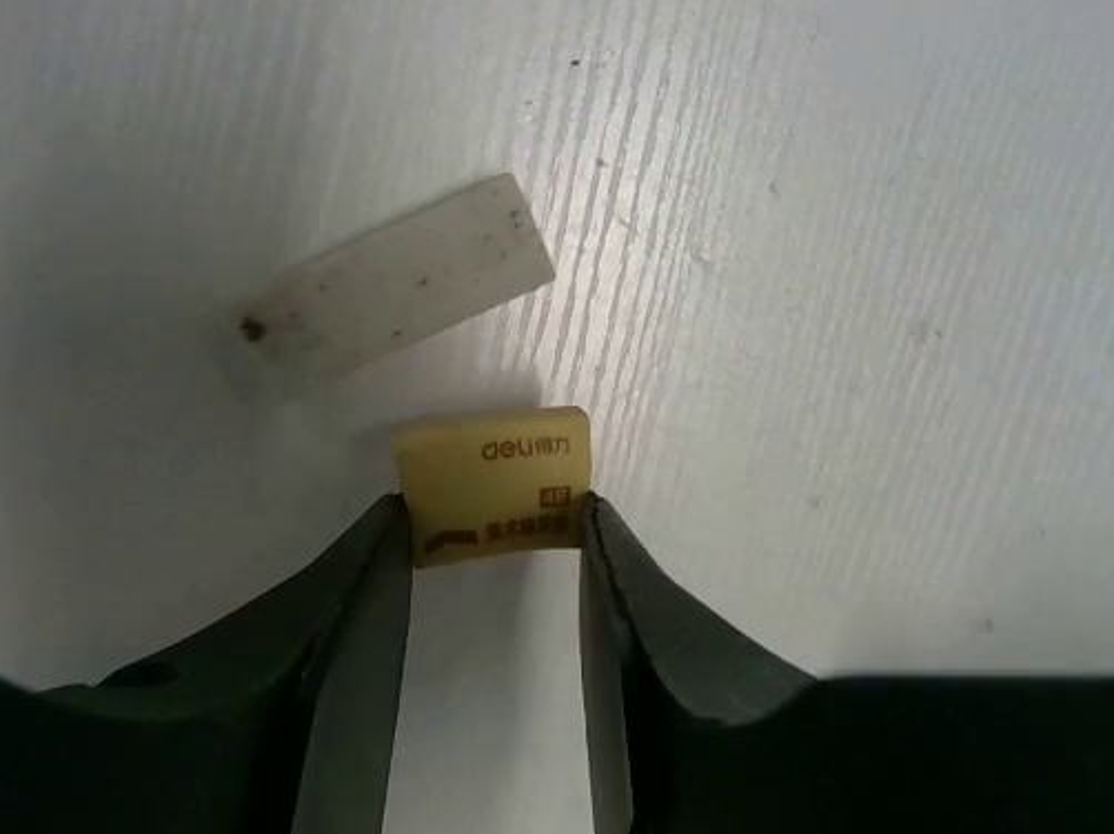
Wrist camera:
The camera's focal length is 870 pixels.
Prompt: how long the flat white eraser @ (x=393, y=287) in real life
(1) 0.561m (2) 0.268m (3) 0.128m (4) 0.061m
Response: 4

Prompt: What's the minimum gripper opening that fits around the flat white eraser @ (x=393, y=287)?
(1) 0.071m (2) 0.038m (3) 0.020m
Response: 3

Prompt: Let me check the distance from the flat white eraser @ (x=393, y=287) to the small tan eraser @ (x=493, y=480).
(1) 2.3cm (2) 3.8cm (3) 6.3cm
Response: 2

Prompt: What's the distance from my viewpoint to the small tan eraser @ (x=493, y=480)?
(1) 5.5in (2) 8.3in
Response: 1

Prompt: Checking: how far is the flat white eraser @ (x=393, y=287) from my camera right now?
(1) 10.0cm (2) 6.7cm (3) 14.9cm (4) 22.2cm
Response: 3

